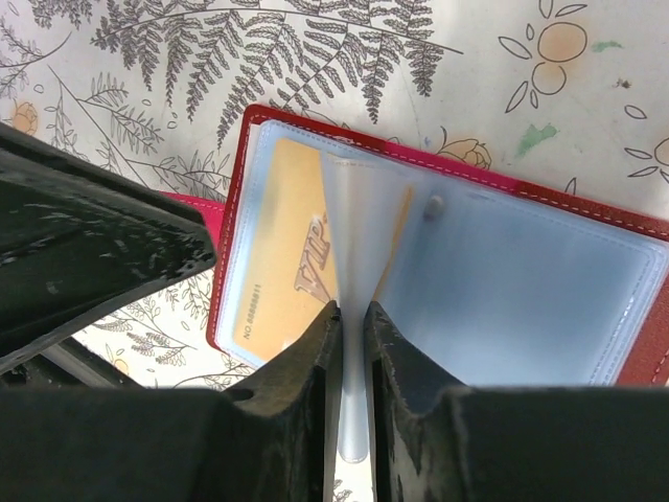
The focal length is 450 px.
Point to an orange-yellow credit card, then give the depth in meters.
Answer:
(290, 261), 0.169 meters

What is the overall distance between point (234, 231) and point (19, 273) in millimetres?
83

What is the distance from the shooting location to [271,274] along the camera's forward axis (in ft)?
0.571

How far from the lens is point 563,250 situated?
129 mm

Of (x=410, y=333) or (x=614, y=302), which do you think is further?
(x=410, y=333)

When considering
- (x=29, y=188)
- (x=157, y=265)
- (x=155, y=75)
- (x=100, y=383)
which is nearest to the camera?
(x=29, y=188)

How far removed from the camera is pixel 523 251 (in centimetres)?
13.3

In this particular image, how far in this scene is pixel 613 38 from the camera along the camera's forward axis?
0.391 feet

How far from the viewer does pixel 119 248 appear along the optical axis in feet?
0.382

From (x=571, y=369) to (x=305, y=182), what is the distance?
0.106 meters

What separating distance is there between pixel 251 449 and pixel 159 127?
17.8cm

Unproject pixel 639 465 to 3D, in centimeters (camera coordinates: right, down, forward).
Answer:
(2.0, 1.4, 2.9)

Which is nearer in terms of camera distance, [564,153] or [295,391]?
[295,391]

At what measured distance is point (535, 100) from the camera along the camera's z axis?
13.0 centimetres

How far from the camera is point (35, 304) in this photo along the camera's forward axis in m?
0.112

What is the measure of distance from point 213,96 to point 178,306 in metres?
0.094

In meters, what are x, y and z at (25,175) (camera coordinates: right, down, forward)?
(-0.066, -0.016, 0.100)

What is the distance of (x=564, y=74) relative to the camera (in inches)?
4.96
